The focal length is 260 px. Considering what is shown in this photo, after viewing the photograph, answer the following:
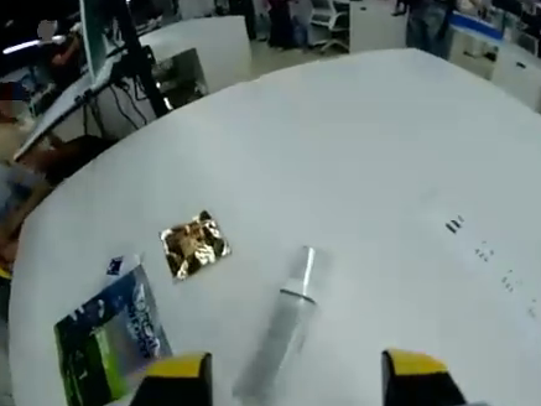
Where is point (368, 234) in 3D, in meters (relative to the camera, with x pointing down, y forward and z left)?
(0.027, 0.221, -0.088)

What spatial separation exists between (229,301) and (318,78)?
449 mm

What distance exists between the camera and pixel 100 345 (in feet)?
0.599

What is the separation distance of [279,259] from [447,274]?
0.492ft

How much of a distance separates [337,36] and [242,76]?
157.4 cm

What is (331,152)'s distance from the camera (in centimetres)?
30.5

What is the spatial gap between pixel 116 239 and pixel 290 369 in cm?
24.5

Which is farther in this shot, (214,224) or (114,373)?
(214,224)

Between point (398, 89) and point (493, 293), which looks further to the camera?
point (398, 89)

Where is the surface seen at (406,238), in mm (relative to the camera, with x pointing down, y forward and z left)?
(29, 210, -123)

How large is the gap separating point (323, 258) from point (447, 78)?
56.7 centimetres

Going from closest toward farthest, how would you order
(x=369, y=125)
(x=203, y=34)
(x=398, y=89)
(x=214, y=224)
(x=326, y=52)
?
(x=214, y=224) → (x=369, y=125) → (x=398, y=89) → (x=203, y=34) → (x=326, y=52)

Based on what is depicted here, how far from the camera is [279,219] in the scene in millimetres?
249

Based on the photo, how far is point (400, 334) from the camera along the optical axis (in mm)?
156

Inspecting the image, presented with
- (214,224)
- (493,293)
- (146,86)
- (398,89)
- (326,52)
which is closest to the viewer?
(493,293)

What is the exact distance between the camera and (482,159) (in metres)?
0.266

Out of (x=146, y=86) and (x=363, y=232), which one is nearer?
(x=363, y=232)

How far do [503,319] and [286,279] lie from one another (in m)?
0.199

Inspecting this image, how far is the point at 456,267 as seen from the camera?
0.590 ft

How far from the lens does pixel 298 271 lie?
0.205 m

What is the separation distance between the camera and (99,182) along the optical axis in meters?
0.371

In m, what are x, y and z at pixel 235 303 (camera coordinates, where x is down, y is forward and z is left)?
(0.081, 0.199, 0.029)

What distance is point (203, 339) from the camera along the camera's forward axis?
181mm
